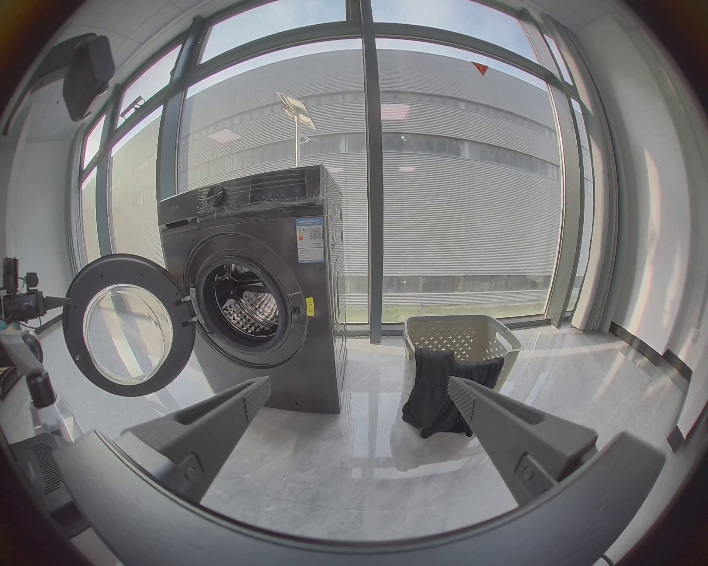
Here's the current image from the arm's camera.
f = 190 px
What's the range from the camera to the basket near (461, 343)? Estimated at 72.2 centimetres.
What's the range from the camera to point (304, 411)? Estimated at 65.4 centimetres.
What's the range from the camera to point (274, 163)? Estimated at 98.8 centimetres.
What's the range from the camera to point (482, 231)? Estimated at 104.1 centimetres.
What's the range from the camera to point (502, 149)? Estimated at 84.8 centimetres.
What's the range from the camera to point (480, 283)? Estimated at 114.6 centimetres.
